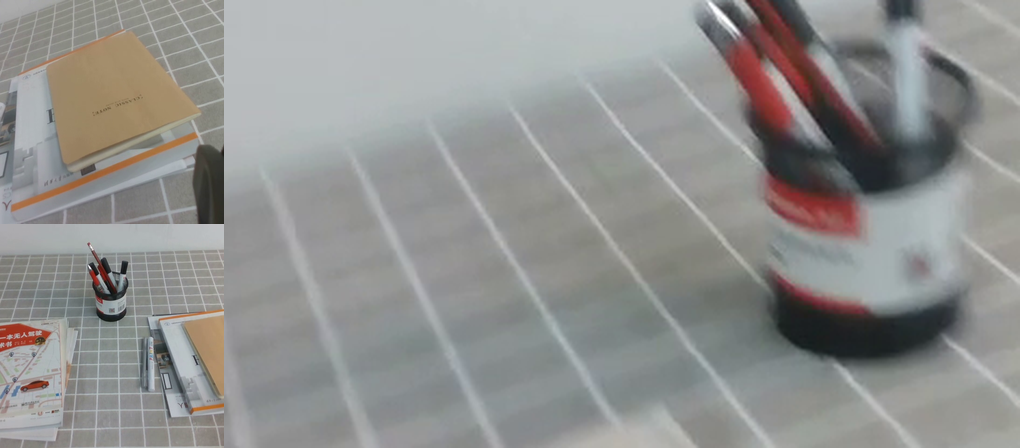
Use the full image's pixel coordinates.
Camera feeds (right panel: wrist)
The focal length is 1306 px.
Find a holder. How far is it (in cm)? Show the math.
Location: (864, 252)
Edges: (771, 222), (965, 198)
Apparent size = sqrt((965 - 771)**2 + (222 - 198)**2) = 195 px
Real size ~ 7.5 cm
Depth = focal length * real size / apparent size = 1306 * 7.5 / 195 = 50.2 cm
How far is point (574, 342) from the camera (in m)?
0.568
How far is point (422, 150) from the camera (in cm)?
72.7
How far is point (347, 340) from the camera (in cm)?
59.4
